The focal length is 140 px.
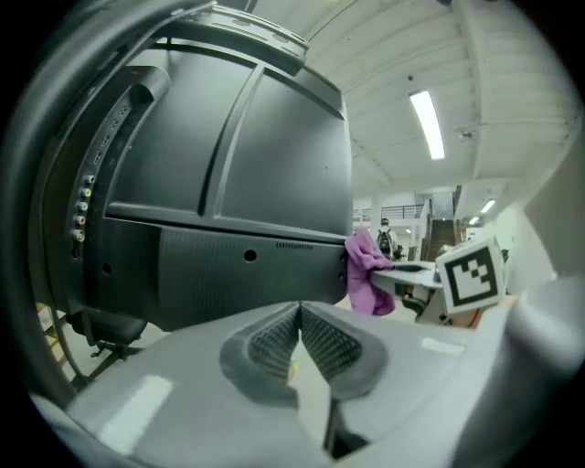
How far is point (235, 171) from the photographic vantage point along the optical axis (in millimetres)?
156

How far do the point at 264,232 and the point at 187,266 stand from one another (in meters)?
0.092

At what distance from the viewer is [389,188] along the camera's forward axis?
118.66 inches

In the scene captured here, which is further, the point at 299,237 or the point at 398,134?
the point at 398,134

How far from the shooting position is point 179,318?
0.095m

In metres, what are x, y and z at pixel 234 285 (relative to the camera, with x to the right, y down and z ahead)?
(-0.062, 0.052, 0.129)

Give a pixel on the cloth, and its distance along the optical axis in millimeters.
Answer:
(362, 295), 220 millimeters

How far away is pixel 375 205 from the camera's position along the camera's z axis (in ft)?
11.007

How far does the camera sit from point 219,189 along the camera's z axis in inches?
5.73

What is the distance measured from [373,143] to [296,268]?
2.683 m

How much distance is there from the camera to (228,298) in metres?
0.124

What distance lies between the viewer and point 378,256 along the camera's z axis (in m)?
0.218

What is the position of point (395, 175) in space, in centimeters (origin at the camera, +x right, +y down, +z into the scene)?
(235.0, -140.3, 270.5)

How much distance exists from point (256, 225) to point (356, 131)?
243.1cm

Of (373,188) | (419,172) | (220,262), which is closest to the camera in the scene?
(220,262)

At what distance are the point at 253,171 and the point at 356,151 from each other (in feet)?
8.376

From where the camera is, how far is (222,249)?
0.408ft
